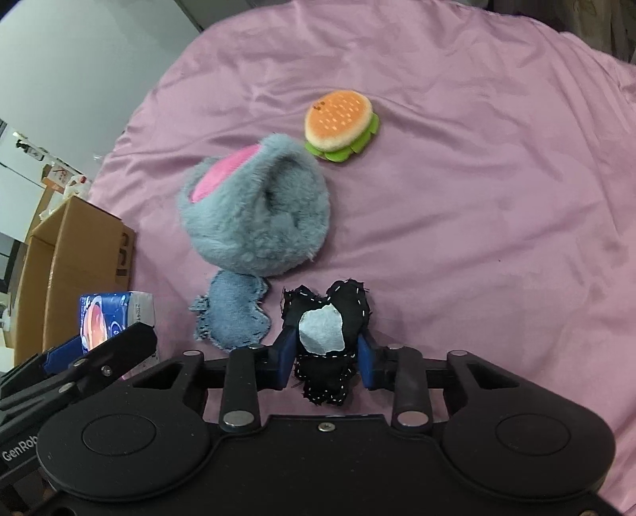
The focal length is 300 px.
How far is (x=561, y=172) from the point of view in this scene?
0.148 m

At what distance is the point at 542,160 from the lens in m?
0.156

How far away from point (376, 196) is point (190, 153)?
204 mm

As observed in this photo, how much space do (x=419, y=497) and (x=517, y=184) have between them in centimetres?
18.8

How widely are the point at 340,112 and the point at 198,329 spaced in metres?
0.193

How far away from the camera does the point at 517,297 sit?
0.143m

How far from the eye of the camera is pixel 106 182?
13.49 inches

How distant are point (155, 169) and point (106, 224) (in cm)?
9.2

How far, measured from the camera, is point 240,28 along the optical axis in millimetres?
344

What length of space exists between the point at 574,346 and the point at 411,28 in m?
0.319

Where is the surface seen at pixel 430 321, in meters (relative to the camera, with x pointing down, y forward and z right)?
(0.033, 0.157, 0.058)

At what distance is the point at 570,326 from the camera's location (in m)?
0.128

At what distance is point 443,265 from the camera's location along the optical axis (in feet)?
0.542

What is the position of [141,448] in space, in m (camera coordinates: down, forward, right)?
(0.036, 0.040, -0.035)

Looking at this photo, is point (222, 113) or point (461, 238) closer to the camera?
point (461, 238)

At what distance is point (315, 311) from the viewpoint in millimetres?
141

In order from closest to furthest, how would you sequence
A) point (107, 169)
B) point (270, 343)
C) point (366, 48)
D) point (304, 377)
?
point (304, 377) → point (270, 343) → point (366, 48) → point (107, 169)

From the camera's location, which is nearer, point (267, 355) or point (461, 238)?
point (267, 355)

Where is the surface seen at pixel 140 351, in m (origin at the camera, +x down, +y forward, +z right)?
(0.045, 0.123, -0.093)

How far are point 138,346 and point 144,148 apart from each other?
32.3 centimetres

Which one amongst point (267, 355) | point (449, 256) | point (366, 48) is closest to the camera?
point (267, 355)

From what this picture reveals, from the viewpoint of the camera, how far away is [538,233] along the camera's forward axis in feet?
0.481

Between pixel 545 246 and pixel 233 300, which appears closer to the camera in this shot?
pixel 545 246
